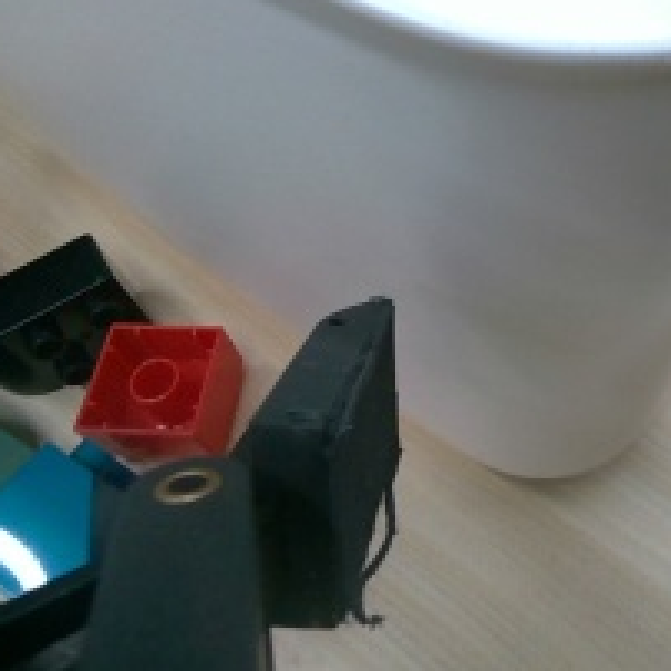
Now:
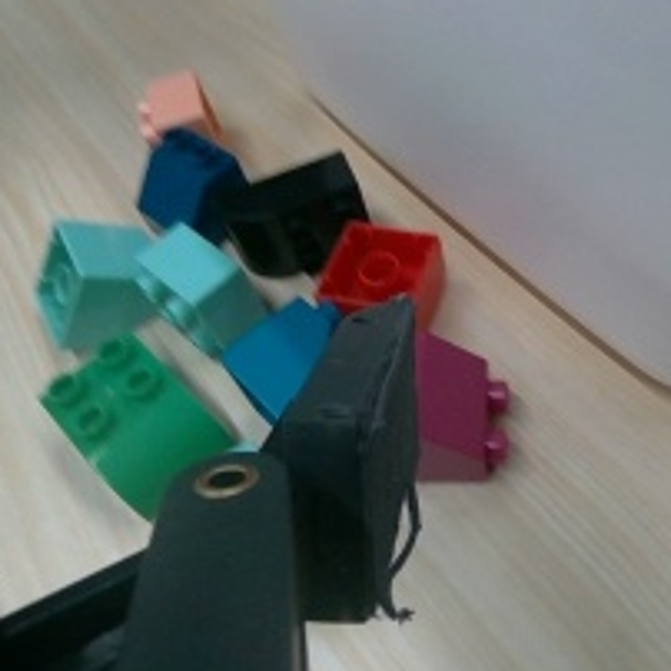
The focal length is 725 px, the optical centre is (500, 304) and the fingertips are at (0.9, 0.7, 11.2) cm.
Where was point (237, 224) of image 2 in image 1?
out of view
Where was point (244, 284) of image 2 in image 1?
out of view
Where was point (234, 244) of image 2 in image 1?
out of view
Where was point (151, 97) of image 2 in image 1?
out of view
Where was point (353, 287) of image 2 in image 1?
[127, 407]
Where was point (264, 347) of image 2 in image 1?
[27, 500]
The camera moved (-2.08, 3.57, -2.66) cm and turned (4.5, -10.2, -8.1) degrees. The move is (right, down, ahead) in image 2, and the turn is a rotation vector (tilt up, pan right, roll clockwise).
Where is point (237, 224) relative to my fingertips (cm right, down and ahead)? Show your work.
Match in image 1: out of view, so can't triangulate
Estimated depth ≈ 23.4 cm
Right of the camera = (x − centre x) × depth / focal length = (237 − 500) × 23.4 / 725 = -8.5 cm
Down from the camera = (y − centre y) × depth / focal length = (224 − 304) × 23.4 / 725 = -2.6 cm
From the fingertips = (right, down, depth) − fingertips = (-8.5, -2.6, 23.4) − (0.9, 0.7, 11.2) = (-9.4, -3.3, 12.2) cm
Is that point where the fingertips would close? no
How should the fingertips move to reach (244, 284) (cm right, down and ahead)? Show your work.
Match in image 1: out of view, so can't triangulate
Estimated depth ≈ 22.3 cm
Right of the camera = (x − centre x) × depth / focal length = (244 − 500) × 22.3 / 725 = -7.9 cm
Down from the camera = (y − centre y) × depth / focal length = (284 − 304) × 22.3 / 725 = -0.6 cm
From the fingertips = (right, down, depth) − fingertips = (-7.9, -0.6, 22.3) − (0.9, 0.7, 11.2) = (-8.8, -1.3, 11.1) cm
Is that point where the fingertips would close? no
